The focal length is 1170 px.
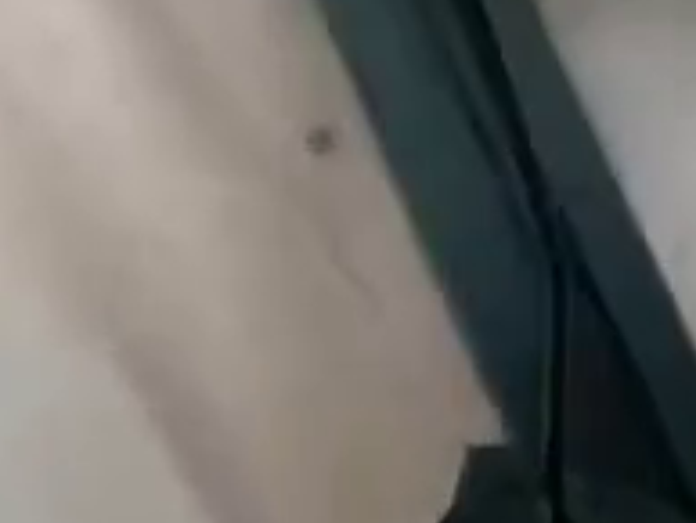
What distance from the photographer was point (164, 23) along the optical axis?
153mm

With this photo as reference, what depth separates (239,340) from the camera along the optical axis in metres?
0.14

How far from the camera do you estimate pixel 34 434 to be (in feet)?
0.47

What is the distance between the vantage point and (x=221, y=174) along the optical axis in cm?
14.8

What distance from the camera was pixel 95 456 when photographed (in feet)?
0.46

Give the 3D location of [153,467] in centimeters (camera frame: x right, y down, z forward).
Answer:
(-2.3, 2.5, 14.0)

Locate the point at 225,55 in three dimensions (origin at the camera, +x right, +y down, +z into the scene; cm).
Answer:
(-1.5, -2.6, 15.1)

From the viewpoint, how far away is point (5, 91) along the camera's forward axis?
6.00 inches

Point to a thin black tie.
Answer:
(553,326)

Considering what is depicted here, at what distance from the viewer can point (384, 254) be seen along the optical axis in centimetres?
14.3

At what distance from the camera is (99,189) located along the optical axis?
14.9cm
